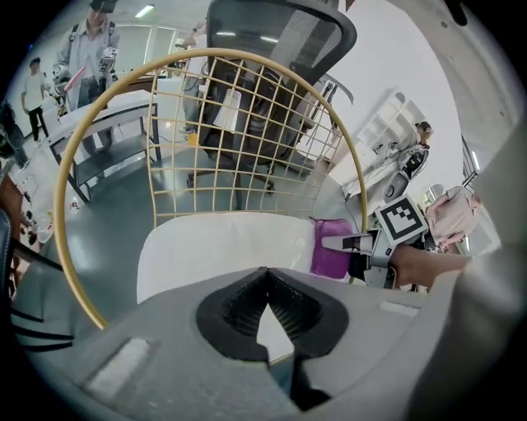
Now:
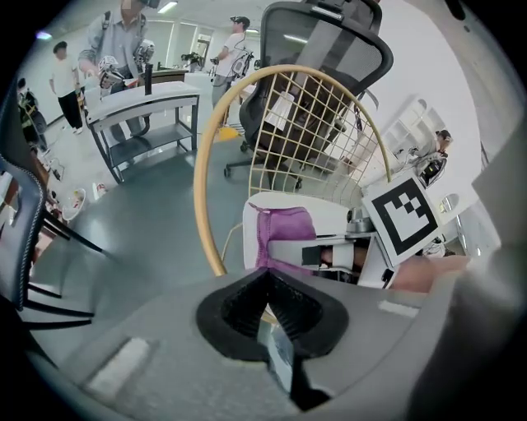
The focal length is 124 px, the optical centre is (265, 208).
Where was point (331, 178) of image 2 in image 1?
[311, 179]
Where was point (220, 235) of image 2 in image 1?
hidden
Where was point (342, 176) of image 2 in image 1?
[321, 175]
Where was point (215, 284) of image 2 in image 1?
on the gripper
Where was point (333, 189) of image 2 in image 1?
[311, 190]
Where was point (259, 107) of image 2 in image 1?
[212, 109]
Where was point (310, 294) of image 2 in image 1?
on the gripper
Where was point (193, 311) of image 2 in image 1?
on the gripper
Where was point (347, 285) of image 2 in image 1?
on the gripper
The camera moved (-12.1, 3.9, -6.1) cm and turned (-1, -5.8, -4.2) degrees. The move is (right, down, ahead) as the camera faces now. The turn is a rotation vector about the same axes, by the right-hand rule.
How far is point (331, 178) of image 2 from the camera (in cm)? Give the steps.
Match in image 1: (311, 179)
Lens distortion: small
Corrected for the turn = (311, 179) rotated by (1, 5.8, 4.2) degrees = (328, 179)
Shift in x = 328 - 331 = -3 px, too small to triangulate
Estimated depth ~ 149.0 cm
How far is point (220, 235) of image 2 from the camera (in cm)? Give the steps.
Match in image 1: hidden, so can't triangulate
Estimated depth ~ 60.7 cm
